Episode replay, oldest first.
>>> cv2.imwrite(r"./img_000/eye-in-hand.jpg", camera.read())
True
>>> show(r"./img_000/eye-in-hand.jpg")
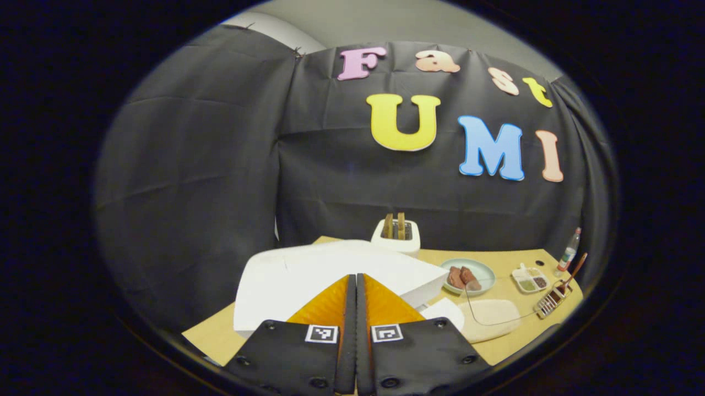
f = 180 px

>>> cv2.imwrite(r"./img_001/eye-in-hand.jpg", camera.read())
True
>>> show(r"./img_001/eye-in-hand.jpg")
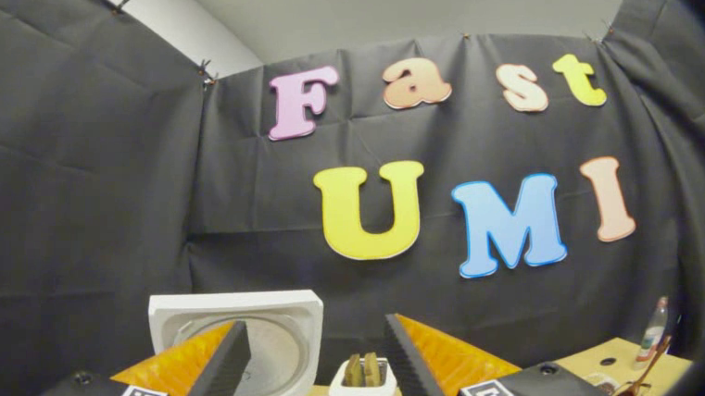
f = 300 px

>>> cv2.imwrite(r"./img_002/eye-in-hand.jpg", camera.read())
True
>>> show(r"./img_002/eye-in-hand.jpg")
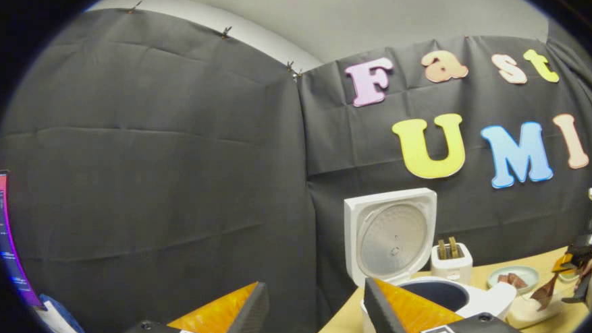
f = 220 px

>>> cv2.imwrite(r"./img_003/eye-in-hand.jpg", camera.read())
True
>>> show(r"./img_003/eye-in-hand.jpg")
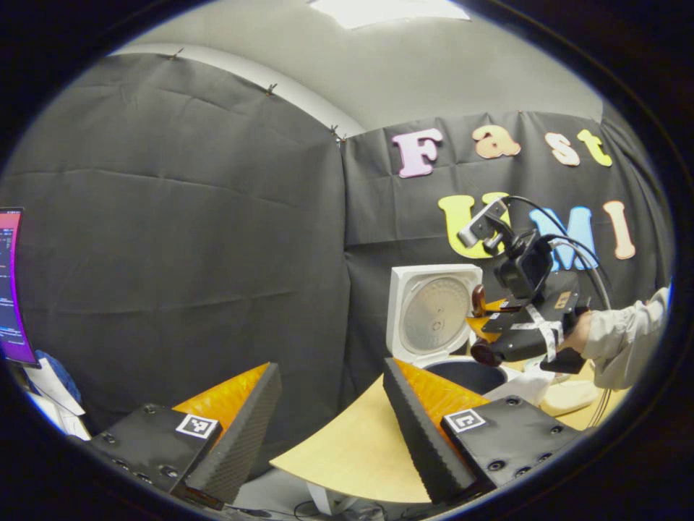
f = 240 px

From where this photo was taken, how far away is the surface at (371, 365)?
Maybe 116.6 cm.
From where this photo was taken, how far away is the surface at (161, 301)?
Approximately 48.0 cm.
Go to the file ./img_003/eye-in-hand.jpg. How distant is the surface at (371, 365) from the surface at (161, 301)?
Straight line: 109.1 cm.
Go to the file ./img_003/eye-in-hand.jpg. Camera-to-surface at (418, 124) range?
The depth is 118.0 cm.
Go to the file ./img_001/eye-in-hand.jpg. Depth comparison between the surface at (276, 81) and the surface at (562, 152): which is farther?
The surface at (276, 81) is the more distant one.
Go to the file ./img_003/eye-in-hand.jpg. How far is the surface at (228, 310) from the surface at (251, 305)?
About 10.1 cm apart.
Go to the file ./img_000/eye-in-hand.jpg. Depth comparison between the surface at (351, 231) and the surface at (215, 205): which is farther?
the surface at (351, 231)
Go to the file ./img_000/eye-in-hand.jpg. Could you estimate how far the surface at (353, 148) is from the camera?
The camera is 82.7 cm from the surface at (353, 148).
